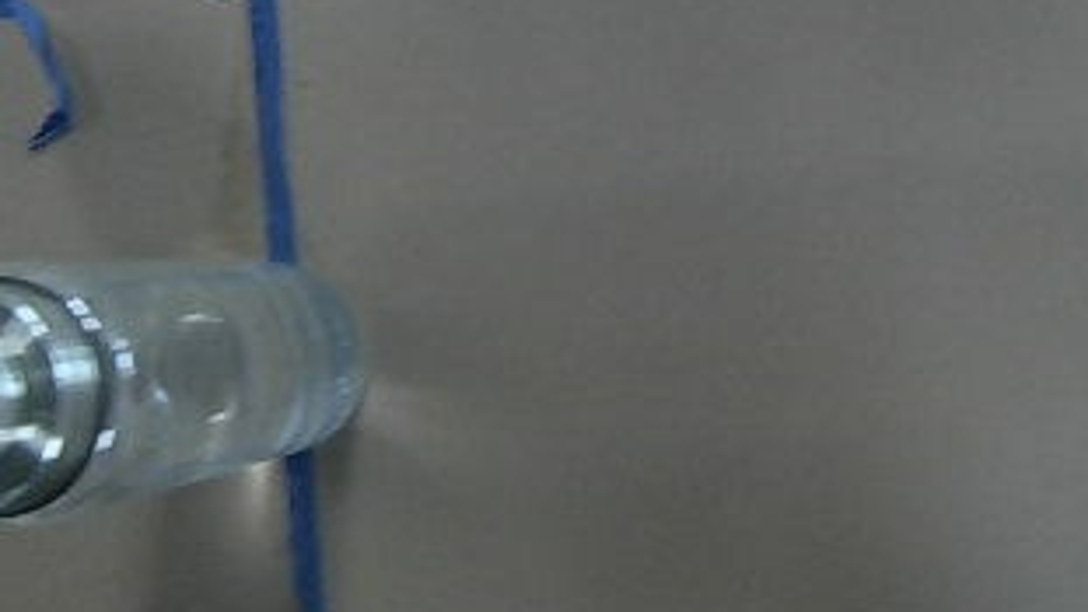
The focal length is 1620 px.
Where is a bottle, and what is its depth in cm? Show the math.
Pixel: (22, 393)
Edges: (31, 263), (88, 504)
Apparent size = √((88 − 31)² + (504 − 263)²) = 248 px
Physical size ≈ 5.6 cm
Depth = focal length × physical size ÷ apparent size = 1620 × 5.6 ÷ 248 = 36.6 cm
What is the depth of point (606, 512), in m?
0.484
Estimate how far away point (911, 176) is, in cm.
47.4
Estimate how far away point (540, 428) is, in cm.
48.9
